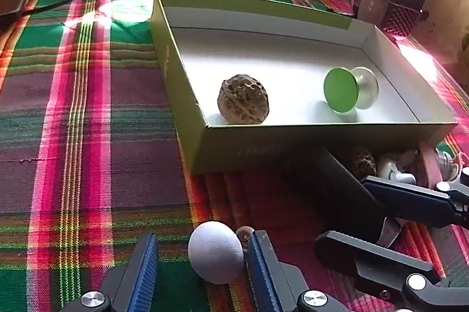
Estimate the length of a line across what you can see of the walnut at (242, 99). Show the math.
Physical size ~ 2.8 cm
Edge pixels: (216, 99), (268, 99)
Size in pixels = 268 - 216 = 52 px
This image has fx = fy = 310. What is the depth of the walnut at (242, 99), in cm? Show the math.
Distance from the camera = focal length * physical size / size in pixels = 310 * 2.8 / 52 = 16.7 cm
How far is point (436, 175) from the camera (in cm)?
16.8
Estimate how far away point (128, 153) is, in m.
0.15
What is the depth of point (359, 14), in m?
0.34
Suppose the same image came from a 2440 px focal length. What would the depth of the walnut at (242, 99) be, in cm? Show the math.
Distance from the camera = focal length * physical size / size in pixels = 2440 * 2.8 / 52 = 131.4 cm
